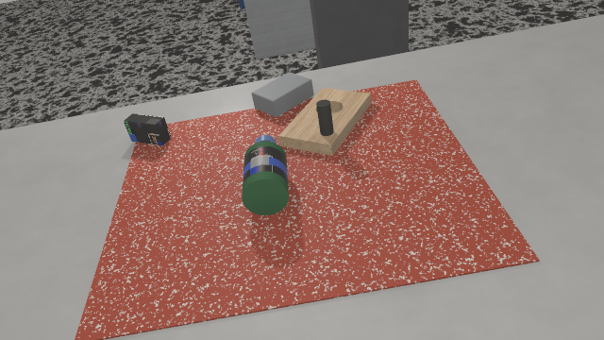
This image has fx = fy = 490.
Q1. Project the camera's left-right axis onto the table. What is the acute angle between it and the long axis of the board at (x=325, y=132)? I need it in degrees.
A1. 62 deg

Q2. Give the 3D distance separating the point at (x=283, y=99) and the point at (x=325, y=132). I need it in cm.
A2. 12.6cm

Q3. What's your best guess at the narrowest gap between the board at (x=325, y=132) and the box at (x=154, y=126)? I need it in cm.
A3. 18.4cm

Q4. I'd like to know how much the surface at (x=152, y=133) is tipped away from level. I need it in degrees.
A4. 90 deg

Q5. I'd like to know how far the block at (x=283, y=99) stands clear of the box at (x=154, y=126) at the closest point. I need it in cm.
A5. 14.2cm

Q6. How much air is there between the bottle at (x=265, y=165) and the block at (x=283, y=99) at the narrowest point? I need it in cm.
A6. 11.3cm

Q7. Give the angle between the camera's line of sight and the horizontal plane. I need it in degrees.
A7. 36 deg

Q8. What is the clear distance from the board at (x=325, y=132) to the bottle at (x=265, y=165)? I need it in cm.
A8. 2.9cm

